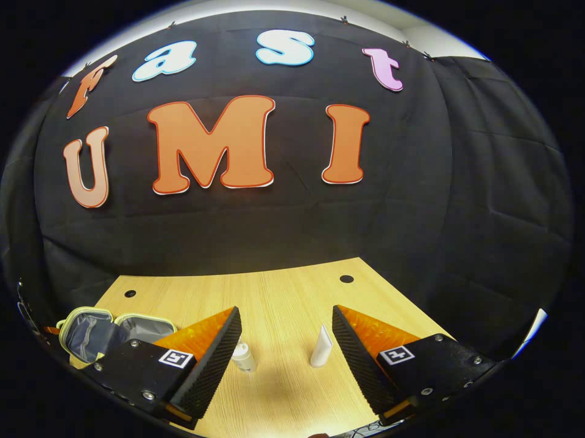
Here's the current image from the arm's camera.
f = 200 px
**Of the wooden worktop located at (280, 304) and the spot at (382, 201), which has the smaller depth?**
The wooden worktop located at (280, 304)

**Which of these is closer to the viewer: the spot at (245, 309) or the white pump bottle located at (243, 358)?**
The white pump bottle located at (243, 358)

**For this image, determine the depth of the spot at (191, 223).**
22.0 inches

